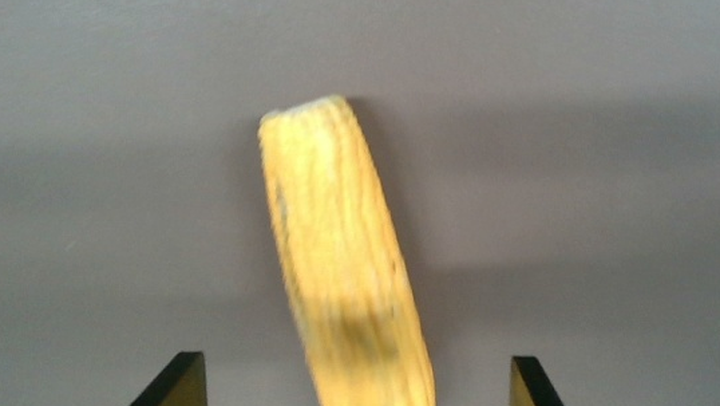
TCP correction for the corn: left 0.011 m and up 0.030 m
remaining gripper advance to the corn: 0.032 m
